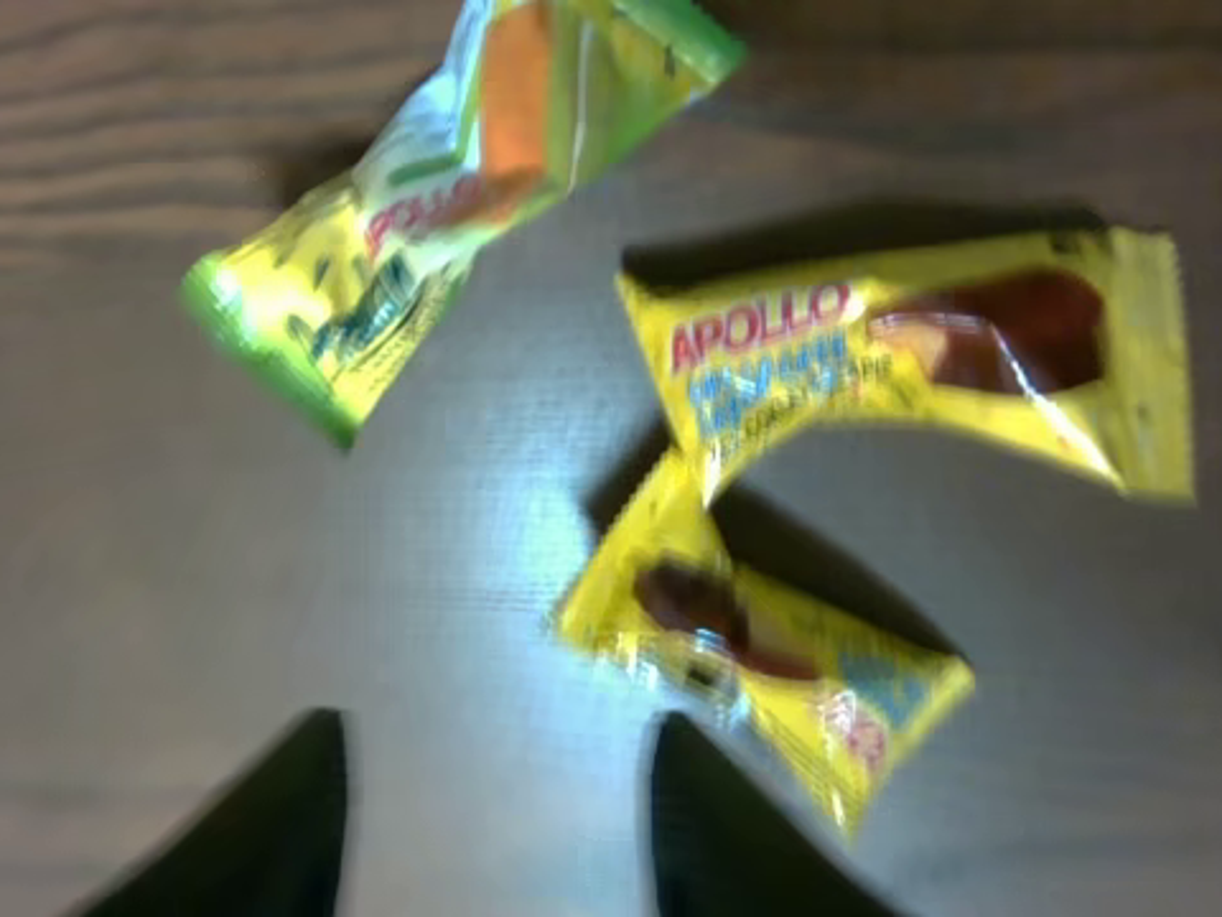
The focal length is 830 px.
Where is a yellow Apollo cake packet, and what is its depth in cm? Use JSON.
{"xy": [846, 691], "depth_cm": 19.2}
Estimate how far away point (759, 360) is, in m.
0.172
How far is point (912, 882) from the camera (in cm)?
24.4
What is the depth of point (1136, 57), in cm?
16.0
